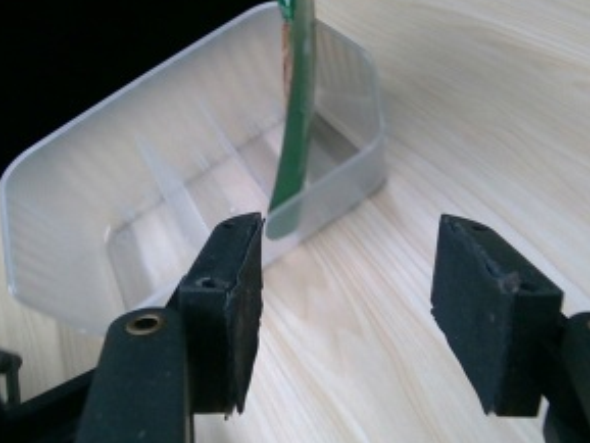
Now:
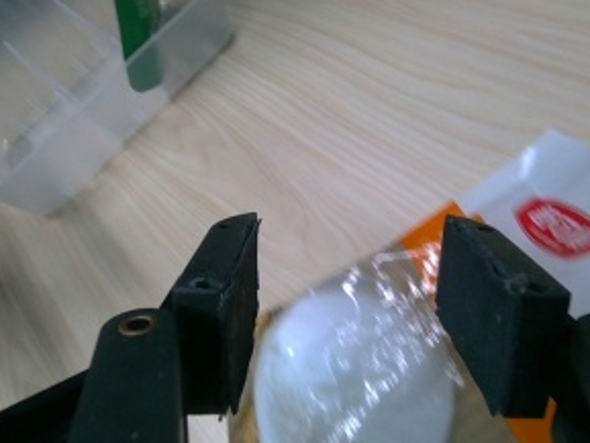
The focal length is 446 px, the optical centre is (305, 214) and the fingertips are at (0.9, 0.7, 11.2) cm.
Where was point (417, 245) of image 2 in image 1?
out of view
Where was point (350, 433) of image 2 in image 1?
out of view
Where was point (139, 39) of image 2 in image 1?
[290, 191]
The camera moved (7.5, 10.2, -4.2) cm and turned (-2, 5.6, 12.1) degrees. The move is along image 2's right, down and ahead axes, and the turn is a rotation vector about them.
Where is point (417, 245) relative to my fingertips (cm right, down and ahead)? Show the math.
In image 1: out of view, so can't triangulate
Depth by eye: about 19.5 cm
Right of the camera = (x - centre x) * depth / focal length = (417 - 305) * 19.5 / 446 = 4.9 cm
Down from the camera = (y - centre y) * depth / focal length = (245 - 214) * 19.5 / 446 = 1.4 cm
From the fingertips = (right, down, depth) - fingertips = (4.9, 1.4, 19.5) - (0.9, 0.7, 11.2) = (4.0, 0.7, 8.3) cm
Is that point where the fingertips would close? no
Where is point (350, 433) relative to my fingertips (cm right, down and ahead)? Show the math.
In image 1: out of view, so can't triangulate
Depth by eye: about 15.8 cm
Right of the camera = (x - centre x) * depth / focal length = (350 - 305) * 15.8 / 446 = 1.6 cm
Down from the camera = (y - centre y) * depth / focal length = (433 - 214) * 15.8 / 446 = 7.8 cm
From the fingertips = (right, down, depth) - fingertips = (1.6, 7.8, 15.8) - (0.9, 0.7, 11.2) = (0.7, 7.1, 4.6) cm
Is that point where the fingertips would close? no
